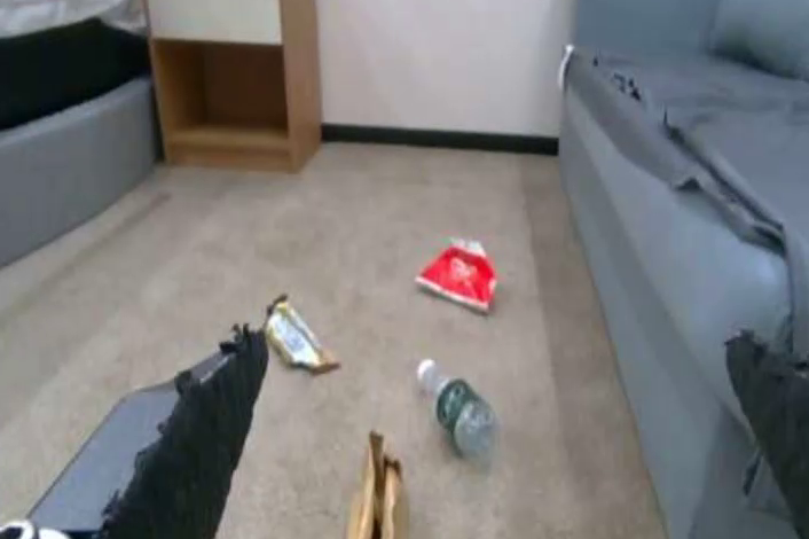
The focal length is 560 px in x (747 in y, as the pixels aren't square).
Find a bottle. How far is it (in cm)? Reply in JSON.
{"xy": [462, 412], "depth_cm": 73.4}
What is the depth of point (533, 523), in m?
0.685
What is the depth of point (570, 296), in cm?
113.5
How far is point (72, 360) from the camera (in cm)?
88.4
